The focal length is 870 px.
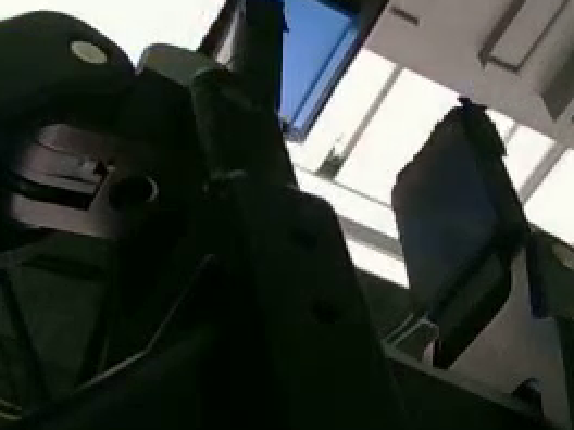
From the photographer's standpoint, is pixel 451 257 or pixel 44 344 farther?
pixel 44 344

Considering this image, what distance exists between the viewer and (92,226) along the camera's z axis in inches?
4.29

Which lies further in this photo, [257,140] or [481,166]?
[481,166]

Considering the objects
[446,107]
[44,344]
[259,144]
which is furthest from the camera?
[44,344]

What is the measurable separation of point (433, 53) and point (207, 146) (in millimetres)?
241

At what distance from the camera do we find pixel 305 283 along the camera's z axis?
0.272 ft

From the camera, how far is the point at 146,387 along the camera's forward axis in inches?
3.03

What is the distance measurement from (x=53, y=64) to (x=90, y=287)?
4.465 feet

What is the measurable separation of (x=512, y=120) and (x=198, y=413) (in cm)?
29.0

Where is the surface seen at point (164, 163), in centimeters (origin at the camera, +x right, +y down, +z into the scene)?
(-1.5, -0.6, 10.7)

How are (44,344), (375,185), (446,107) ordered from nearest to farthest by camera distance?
(446,107)
(375,185)
(44,344)

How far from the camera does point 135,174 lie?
0.107 metres

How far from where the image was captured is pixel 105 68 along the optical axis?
0.104 meters

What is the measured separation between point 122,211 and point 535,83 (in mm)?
257

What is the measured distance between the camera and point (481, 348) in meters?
0.117

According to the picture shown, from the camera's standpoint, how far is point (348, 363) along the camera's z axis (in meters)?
0.077

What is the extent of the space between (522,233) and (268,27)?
0.162 feet

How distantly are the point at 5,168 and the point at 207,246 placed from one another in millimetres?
27

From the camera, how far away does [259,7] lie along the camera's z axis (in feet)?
0.452

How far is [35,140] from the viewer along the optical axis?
9.8cm

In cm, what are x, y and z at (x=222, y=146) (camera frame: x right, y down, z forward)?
(-0.8, -0.8, 10.3)

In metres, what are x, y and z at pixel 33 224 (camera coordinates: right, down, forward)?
(-0.031, 0.001, 0.105)

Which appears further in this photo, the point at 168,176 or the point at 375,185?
the point at 375,185
